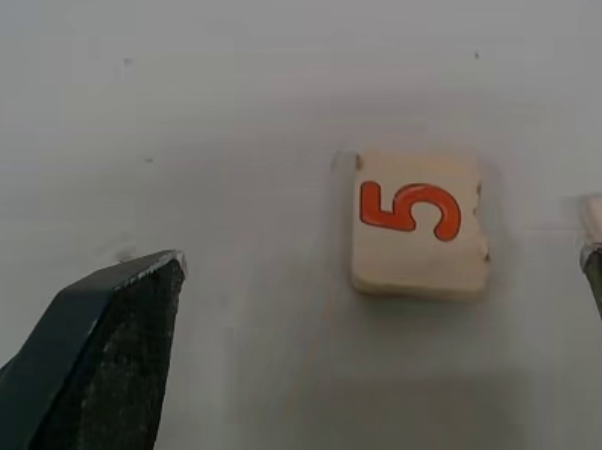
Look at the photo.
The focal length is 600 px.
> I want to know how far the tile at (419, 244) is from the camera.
4.7in
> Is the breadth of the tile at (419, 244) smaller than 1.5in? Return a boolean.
true
